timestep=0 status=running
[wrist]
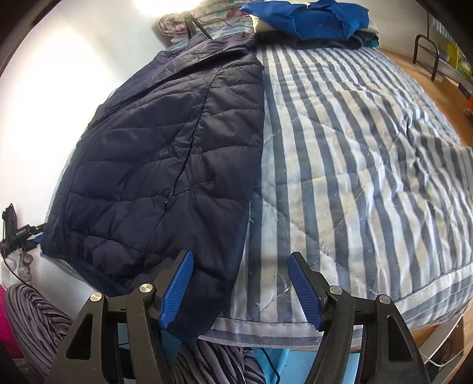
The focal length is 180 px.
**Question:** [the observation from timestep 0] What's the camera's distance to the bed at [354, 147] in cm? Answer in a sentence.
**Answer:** The bed at [354, 147] has a depth from the camera of 13.5 cm.

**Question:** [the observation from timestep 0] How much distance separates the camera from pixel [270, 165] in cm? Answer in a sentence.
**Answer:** Pixel [270, 165] sits 15.4 cm from the camera.

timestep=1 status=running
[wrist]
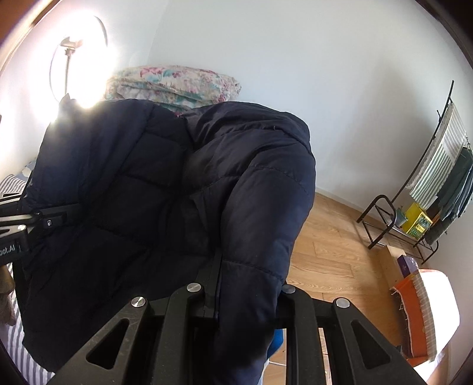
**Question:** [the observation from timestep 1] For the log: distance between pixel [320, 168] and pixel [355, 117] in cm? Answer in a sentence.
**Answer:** The direct distance between pixel [320, 168] and pixel [355, 117] works out to 53.5 cm.

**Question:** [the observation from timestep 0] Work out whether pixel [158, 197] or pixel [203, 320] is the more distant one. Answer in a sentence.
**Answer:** Of pixel [158, 197] and pixel [203, 320], the one farther from the camera is pixel [158, 197].

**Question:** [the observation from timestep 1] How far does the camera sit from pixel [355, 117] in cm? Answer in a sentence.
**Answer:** The picture puts pixel [355, 117] at a depth of 105.2 cm.

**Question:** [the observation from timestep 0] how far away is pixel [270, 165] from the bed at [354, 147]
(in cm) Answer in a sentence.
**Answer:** A straight line from the bed at [354, 147] to pixel [270, 165] would be 8.3 cm long.

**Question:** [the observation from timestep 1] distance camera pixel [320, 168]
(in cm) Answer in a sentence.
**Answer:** The distance from the camera to pixel [320, 168] is 137.4 cm.

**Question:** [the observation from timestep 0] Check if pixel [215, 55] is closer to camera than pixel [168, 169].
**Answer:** nope

